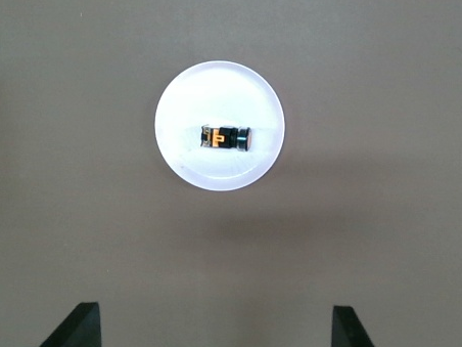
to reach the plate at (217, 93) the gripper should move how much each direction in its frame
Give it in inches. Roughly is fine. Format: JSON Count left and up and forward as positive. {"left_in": 1, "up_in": 5, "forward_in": 17}
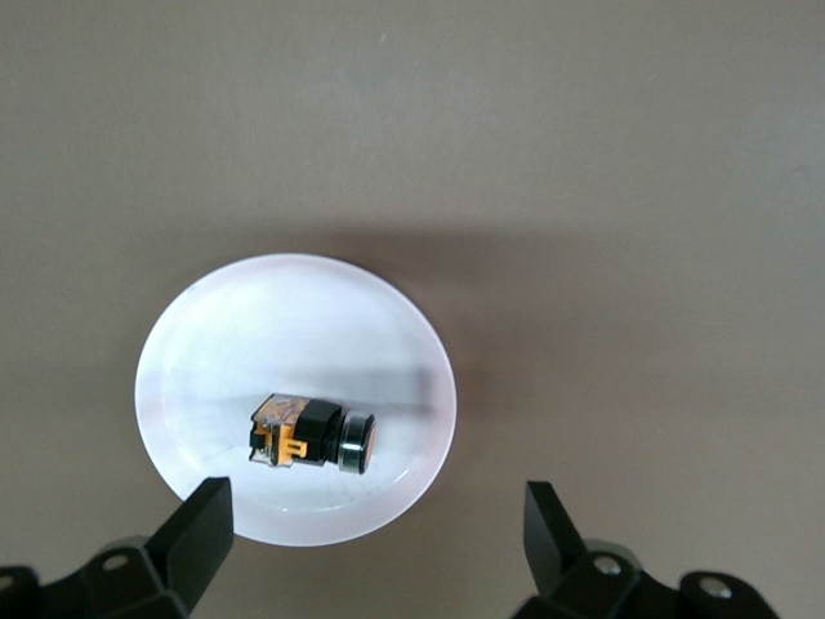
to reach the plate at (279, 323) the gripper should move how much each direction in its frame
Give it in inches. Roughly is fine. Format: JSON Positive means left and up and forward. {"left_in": 3, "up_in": 1, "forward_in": 5}
